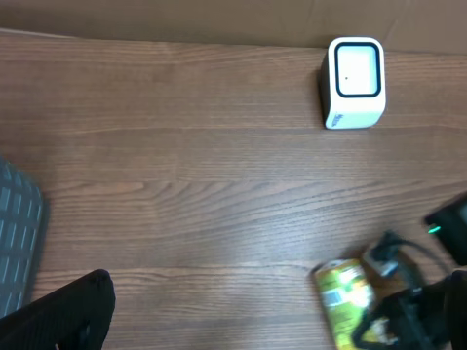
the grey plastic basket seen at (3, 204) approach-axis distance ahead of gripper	21.0 cm.
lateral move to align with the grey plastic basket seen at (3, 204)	28.4 cm to the left.
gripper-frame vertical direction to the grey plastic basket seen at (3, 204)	Down.
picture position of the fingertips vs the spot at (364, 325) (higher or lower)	Higher.
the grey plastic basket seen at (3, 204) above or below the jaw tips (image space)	Above.
